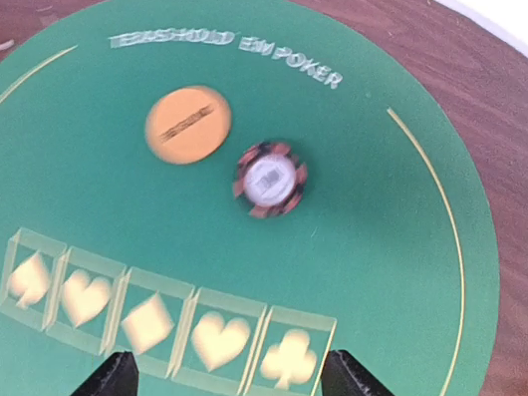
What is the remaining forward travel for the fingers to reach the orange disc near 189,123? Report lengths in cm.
14.5

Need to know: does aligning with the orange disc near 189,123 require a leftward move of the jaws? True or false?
True.

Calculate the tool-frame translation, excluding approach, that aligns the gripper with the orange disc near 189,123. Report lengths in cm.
2.4 left; 4.3 up

